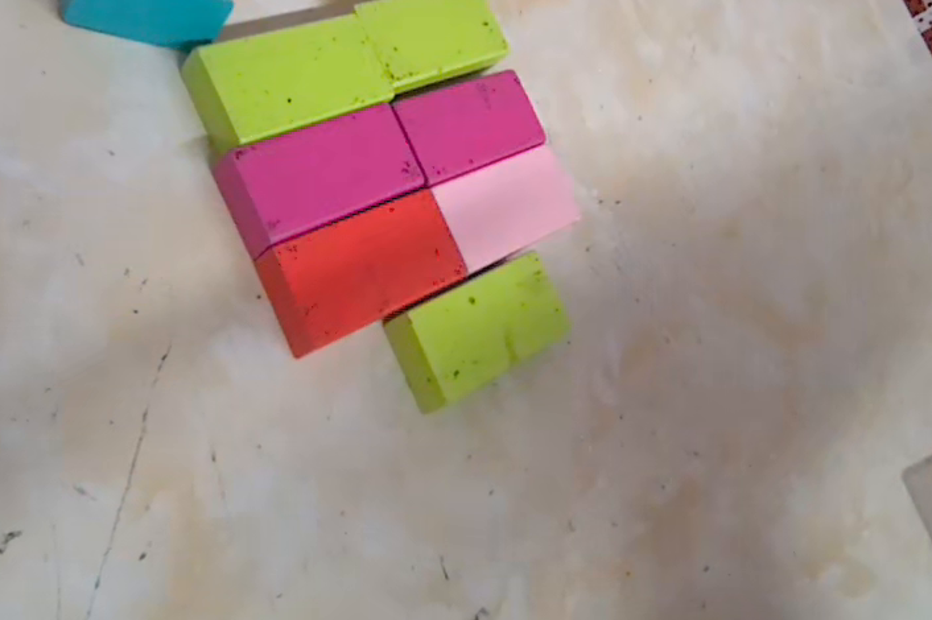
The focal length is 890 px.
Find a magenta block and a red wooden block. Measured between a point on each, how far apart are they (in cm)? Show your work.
Magenta block: pixel (300, 181), depth ≈ 26.2 cm
Red wooden block: pixel (370, 264), depth ≈ 26.6 cm
Offset across the image ≈ 3.0 cm
Depth offset = 26.6 - 26.2 = 0.4 cm
Straight-line distance = sqrt(offset across the image^2 + depth offset^2) = sqrt(3.0^2 + 0.4^2) = 3.0 cm
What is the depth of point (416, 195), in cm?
28.5
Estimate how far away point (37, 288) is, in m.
0.225
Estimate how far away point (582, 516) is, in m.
0.300
